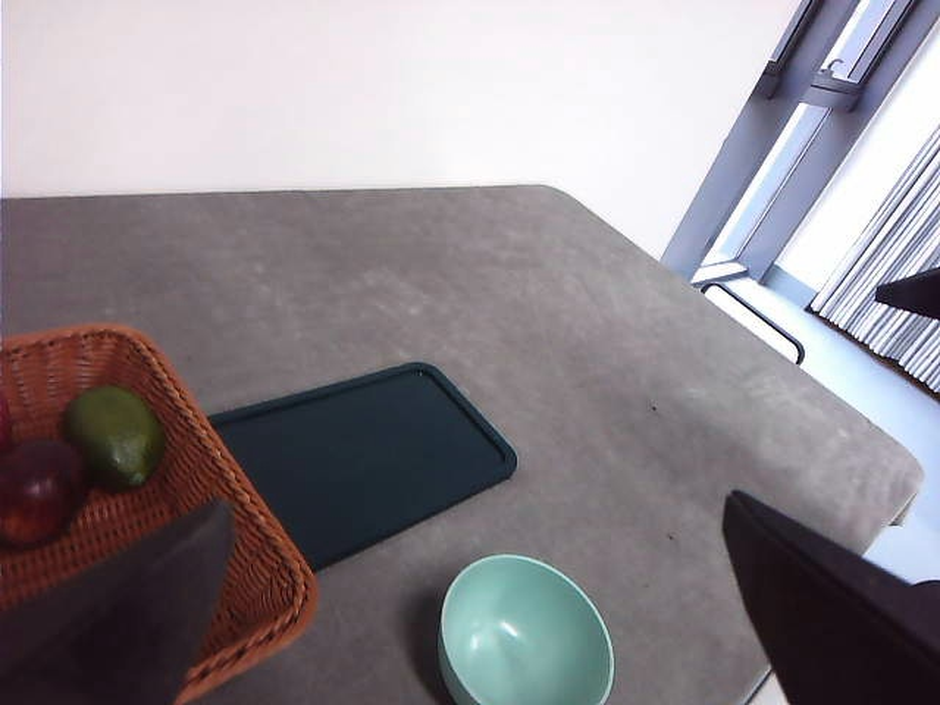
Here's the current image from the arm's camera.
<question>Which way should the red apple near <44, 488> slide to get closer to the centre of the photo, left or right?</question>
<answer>Right.</answer>
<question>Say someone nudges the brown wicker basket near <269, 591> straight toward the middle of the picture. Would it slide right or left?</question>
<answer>Right.</answer>
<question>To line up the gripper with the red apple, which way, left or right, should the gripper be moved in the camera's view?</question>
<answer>Left.</answer>
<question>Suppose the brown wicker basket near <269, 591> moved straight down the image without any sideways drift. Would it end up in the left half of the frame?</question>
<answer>Yes.</answer>
